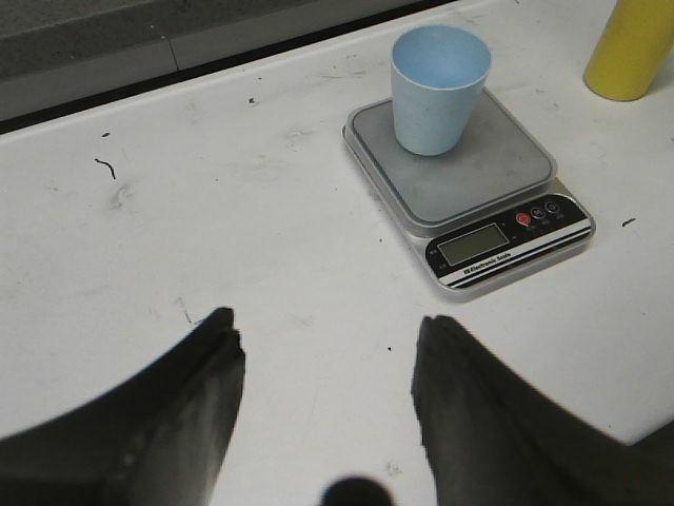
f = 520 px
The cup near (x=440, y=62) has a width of 6 centimetres.
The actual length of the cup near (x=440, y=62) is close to 10 centimetres.
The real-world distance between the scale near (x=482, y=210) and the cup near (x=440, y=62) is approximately 12 centimetres.
